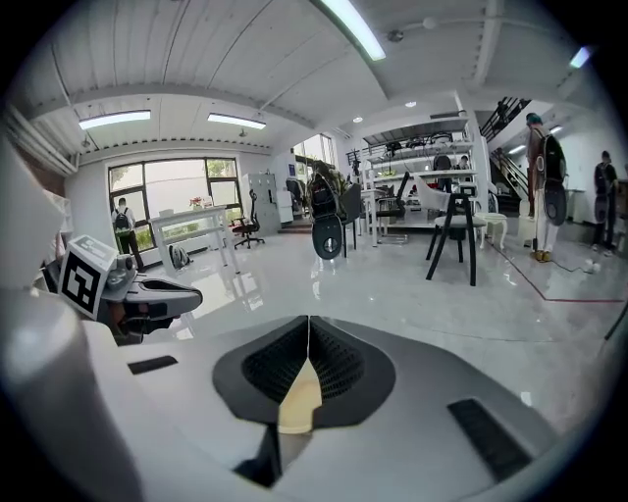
| the point at 412,234 depth | 2.30 meters. |
| the point at 222,120 depth | 1.94 meters. |
| the point at 271,180 depth | 4.27 meters. |
| the point at 398,224 depth | 2.36 meters. |
| the point at 334,255 depth | 1.47 meters. |
